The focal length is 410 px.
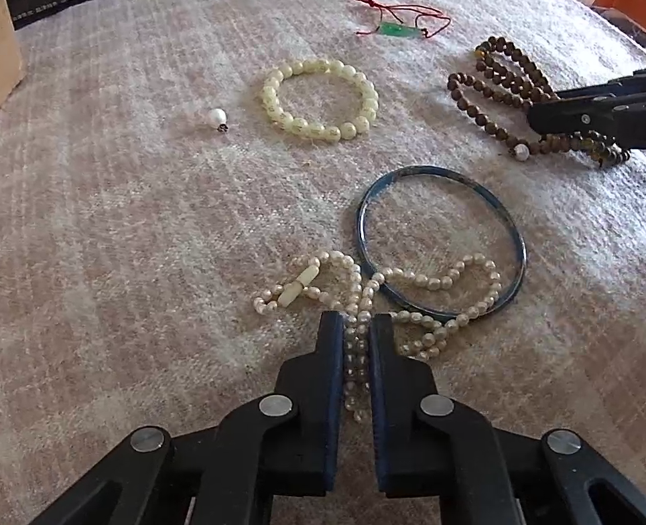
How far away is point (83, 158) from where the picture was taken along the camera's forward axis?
16.1 cm

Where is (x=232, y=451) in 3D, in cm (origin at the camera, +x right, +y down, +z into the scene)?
(-1.7, 3.5, 7.0)

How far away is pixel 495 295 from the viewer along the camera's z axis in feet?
0.472

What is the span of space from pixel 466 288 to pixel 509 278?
0.066 ft

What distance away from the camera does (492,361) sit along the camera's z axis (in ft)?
0.430

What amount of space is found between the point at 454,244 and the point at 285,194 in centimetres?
6.9

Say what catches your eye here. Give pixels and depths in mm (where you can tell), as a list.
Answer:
- pearl necklace [409,281]
- cream bead bracelet [321,101]
- loose pearl [217,118]: 172 mm
- blue bangle [441,240]
- pinkish checked blanket [116,234]: 143 mm

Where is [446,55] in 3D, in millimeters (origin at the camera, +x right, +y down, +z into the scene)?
(77, -129, 227)

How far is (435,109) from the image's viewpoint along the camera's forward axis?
196mm

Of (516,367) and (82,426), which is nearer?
(82,426)

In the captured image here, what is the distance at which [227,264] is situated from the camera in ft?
0.464

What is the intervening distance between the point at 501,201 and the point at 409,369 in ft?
0.340

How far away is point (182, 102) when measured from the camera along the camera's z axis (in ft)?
0.607

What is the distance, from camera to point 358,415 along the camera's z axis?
0.119 metres

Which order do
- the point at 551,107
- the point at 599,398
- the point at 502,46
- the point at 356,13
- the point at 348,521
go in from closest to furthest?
the point at 348,521, the point at 599,398, the point at 551,107, the point at 502,46, the point at 356,13

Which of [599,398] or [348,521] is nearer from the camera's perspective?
[348,521]

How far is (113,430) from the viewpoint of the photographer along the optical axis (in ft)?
0.356

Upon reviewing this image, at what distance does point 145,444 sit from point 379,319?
75mm
